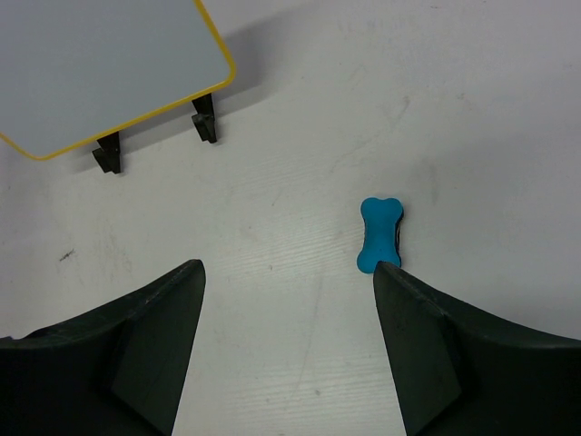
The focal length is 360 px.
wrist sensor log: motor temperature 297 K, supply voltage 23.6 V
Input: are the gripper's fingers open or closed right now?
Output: they're open, with a clear gap between them.
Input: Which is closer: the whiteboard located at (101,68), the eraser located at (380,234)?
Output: the eraser
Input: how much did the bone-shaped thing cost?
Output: i can't tell its price from a photo.
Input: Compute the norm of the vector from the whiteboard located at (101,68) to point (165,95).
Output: 2.9 inches
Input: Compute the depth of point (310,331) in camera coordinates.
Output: 14.0 inches
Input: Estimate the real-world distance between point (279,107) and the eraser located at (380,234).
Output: 7.4 inches
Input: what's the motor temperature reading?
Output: the motor temperature reads 297 K.
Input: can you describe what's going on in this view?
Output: two black gripper fingers reach in from the bottom over a pale, slightly scuffed surface. a blue bone-shaped object lies on it, right of the middle. at the top left there's part of a greyish board with yellow edging and black feet or clips.
